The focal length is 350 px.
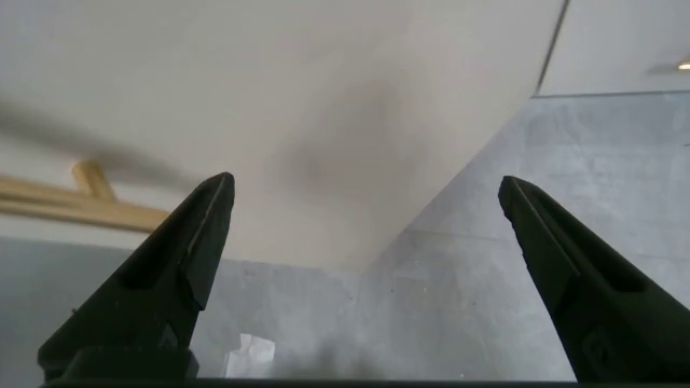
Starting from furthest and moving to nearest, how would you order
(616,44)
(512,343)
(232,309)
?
1. (232,309)
2. (512,343)
3. (616,44)

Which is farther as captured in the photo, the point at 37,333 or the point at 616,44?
the point at 37,333

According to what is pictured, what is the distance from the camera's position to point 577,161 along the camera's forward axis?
618mm

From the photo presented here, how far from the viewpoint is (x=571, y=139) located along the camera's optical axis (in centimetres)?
63.0

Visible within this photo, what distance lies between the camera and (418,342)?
0.63 meters

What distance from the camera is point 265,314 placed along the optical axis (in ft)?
2.53

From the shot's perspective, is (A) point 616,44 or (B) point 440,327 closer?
(A) point 616,44

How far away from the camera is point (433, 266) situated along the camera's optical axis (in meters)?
0.66

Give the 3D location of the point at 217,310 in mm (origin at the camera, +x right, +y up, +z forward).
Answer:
(-296, -272, 824)

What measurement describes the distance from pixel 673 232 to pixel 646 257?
0.05 meters

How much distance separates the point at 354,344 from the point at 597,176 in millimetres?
529

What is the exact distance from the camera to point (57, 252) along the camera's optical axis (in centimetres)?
68.5

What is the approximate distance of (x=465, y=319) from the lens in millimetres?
612

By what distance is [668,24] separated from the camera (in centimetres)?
37.8

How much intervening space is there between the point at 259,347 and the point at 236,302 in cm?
11.7

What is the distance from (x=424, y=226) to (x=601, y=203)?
297mm

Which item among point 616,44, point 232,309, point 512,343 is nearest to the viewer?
point 616,44

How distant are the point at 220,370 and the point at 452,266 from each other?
55.4 cm

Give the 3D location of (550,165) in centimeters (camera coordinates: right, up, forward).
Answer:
(37.1, 5.2, 63.2)

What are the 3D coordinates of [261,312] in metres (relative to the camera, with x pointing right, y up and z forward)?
(-0.182, -0.259, 0.777)

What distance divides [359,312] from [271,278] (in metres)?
0.22

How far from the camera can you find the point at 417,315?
0.64m
